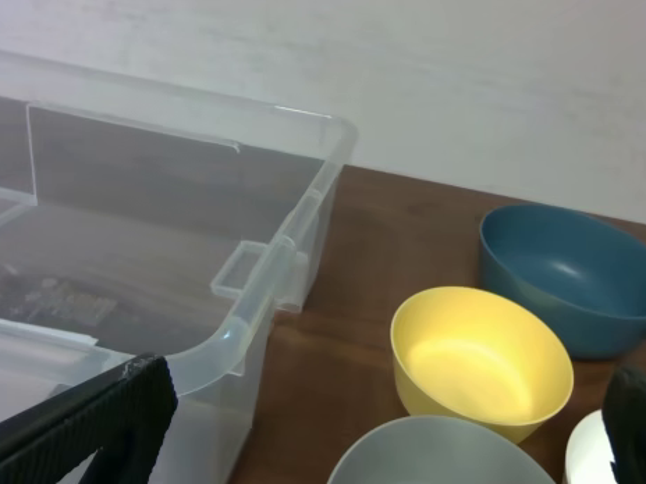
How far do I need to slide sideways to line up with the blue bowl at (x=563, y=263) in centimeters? right: 17.9 centimeters
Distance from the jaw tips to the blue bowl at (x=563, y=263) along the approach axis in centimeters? approx. 32.6 centimeters
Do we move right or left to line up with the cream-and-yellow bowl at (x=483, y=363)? right
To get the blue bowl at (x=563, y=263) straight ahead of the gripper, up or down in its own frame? down
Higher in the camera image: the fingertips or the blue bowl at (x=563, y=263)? the blue bowl at (x=563, y=263)
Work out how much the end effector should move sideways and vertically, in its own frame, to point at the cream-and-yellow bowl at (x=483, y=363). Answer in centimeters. right: 7.5 centimeters / down: 16.0 centimeters
